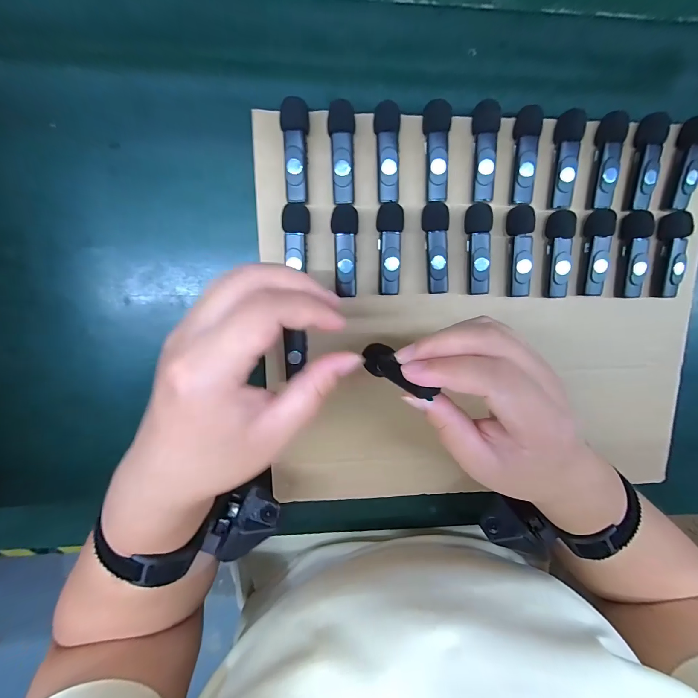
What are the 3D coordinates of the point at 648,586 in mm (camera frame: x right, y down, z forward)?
(233, 184, 249)

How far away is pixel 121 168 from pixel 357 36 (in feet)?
0.627

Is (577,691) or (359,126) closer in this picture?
(577,691)

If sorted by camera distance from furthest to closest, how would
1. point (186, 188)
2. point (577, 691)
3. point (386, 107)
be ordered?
1. point (186, 188)
2. point (386, 107)
3. point (577, 691)

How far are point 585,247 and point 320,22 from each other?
0.825 feet

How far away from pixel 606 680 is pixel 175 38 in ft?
1.499

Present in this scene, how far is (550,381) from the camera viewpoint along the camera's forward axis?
0.162 m

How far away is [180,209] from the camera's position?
25.7cm

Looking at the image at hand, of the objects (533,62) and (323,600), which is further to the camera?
(533,62)

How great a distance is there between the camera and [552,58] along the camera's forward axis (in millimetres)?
239

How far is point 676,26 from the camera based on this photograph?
24.0cm

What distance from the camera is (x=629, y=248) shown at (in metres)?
0.248

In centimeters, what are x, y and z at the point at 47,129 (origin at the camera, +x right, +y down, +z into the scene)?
(-20.4, -14.9, 24.1)

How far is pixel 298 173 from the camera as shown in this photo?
0.763 feet

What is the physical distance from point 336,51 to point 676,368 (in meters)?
0.375

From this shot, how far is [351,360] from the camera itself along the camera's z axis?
6.59 inches

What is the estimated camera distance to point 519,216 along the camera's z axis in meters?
0.244

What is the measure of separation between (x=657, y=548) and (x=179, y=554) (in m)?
0.349

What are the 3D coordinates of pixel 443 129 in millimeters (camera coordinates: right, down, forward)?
(66, -153, 232)

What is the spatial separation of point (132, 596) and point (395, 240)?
0.289 meters

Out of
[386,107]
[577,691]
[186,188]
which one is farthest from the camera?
[186,188]

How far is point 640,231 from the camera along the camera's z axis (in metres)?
0.244
